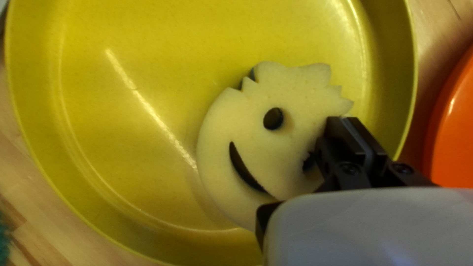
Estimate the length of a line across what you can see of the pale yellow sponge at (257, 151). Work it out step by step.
True span ≈ 10.1 cm
Edge pixels: (213, 199), (330, 75)
Apparent span = sqrt((330 - 213)^2 + (199 - 75)^2) = 170 px
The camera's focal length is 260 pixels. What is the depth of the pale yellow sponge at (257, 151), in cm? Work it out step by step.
Depth = focal length * true span / apparent span = 260 * 10.1 / 170 = 15.4 cm
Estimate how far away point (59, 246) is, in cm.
20.6
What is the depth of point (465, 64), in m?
0.173
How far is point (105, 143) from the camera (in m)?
0.187
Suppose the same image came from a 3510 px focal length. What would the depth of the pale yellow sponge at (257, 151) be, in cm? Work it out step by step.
Depth = focal length * true span / apparent span = 3510 * 10.1 / 170 = 208.5 cm
